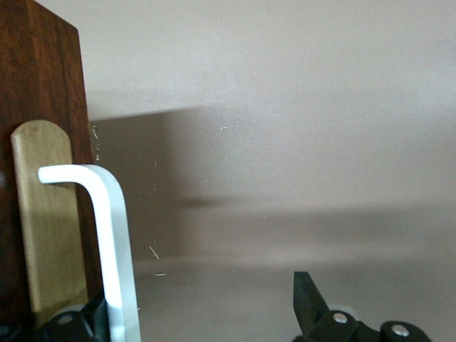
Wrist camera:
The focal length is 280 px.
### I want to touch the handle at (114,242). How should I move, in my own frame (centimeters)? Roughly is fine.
left by 4 cm / up by 4 cm / back by 5 cm

